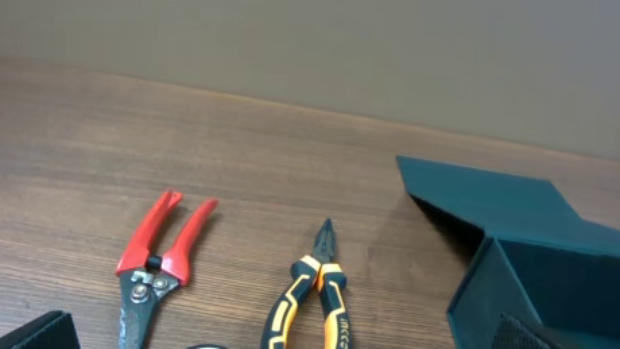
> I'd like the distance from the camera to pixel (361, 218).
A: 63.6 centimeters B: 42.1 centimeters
B: 42.1 centimeters
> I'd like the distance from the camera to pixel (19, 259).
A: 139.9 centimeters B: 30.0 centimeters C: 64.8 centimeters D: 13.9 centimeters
B: 30.0 centimeters
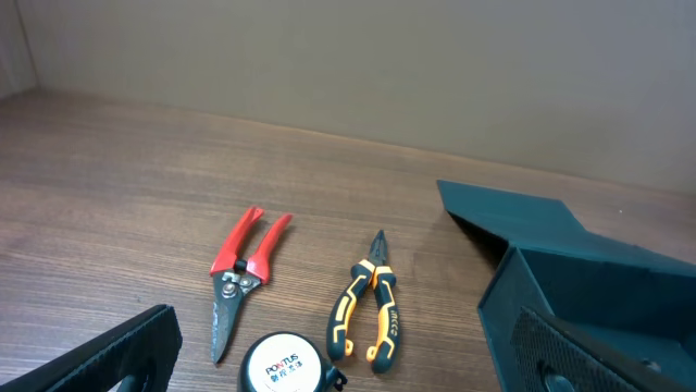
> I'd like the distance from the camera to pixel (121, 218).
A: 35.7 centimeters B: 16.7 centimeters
A: 35.7 centimeters
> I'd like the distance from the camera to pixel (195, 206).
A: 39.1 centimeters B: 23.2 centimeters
A: 39.1 centimeters
